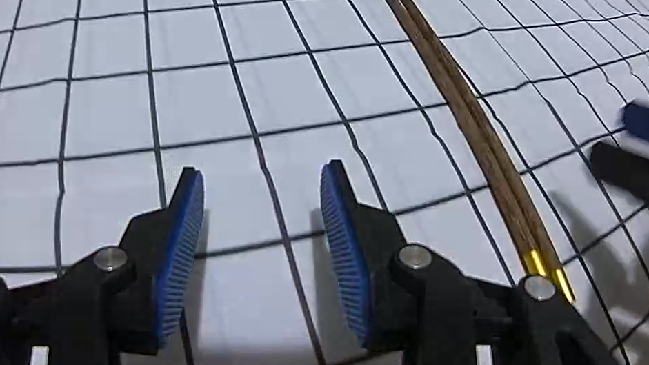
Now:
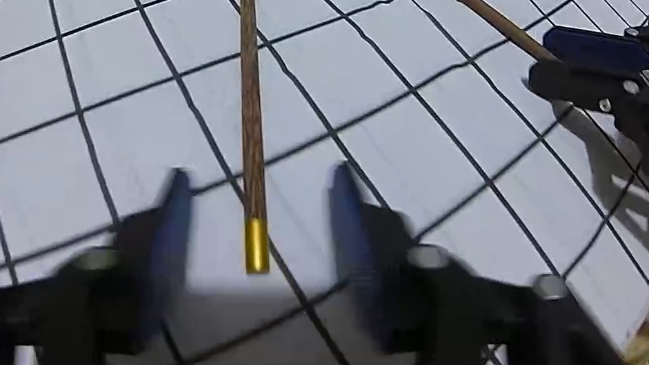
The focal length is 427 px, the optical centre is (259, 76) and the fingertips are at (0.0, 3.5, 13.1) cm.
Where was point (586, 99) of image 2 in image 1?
[647, 192]
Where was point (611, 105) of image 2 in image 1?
out of view
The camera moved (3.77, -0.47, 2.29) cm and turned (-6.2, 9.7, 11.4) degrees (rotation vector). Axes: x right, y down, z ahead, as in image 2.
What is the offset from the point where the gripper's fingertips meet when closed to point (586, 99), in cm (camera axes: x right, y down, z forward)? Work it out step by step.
Match in image 1: (647, 192)
Lens distortion: too large to triangulate
Depth by eye ≈ 13.8 cm
Right of the camera ≈ 13.5 cm
Down from the camera ≈ 0.9 cm
From the fingertips = (right, down, depth) - fingertips = (13.5, 0.9, 13.8) - (0.0, 3.5, 13.1) = (13.5, -2.6, 0.7) cm
Would the fingertips close on that exact spot? no
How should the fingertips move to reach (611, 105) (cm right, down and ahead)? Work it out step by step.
Match in image 1: out of view, so can't triangulate
Depth by eye ≈ 12.7 cm
Right of the camera ≈ 14.1 cm
Down from the camera ≈ 1.2 cm
From the fingertips = (right, down, depth) - fingertips = (14.1, 1.2, 12.7) - (0.0, 3.5, 13.1) = (14.1, -2.3, -0.4) cm
Would the fingertips close on that exact spot? no
